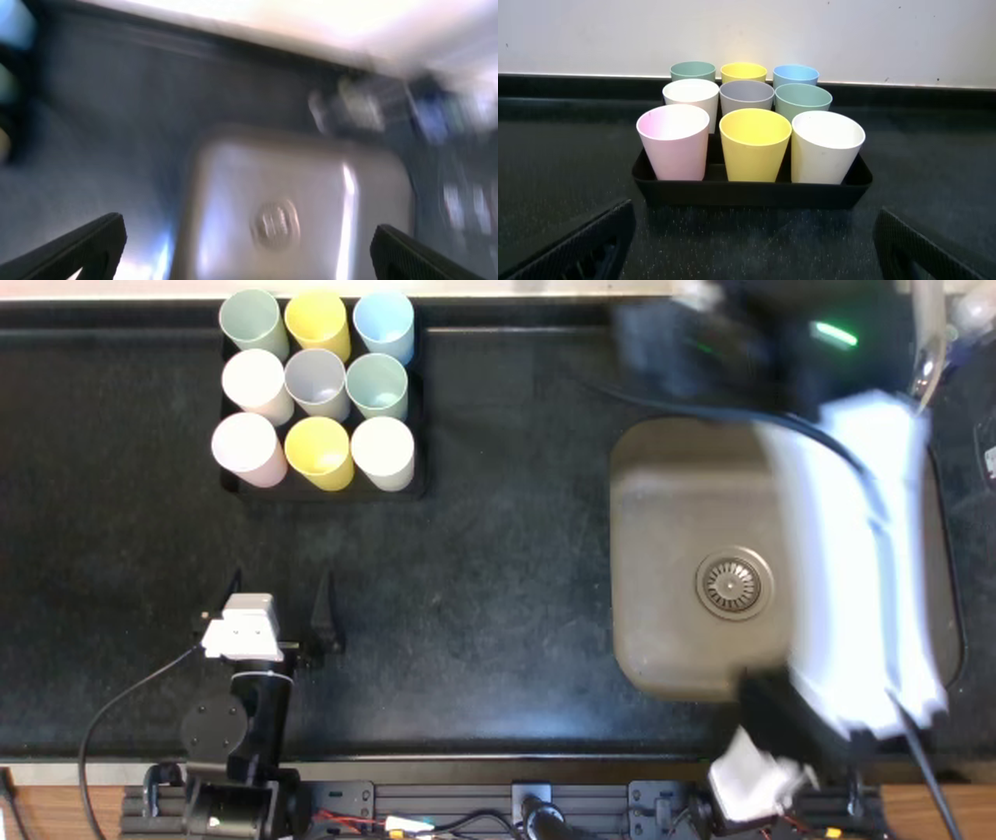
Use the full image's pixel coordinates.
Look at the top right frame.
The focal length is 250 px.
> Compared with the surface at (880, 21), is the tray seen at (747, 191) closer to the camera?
yes
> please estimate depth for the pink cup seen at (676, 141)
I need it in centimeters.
It's 24.5 cm away.
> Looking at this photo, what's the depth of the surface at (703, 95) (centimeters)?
36.4 cm.
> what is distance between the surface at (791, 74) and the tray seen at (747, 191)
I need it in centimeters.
They're about 24.5 cm apart.
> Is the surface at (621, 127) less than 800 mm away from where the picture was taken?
yes
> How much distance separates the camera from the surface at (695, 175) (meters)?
Close to 0.285 m.
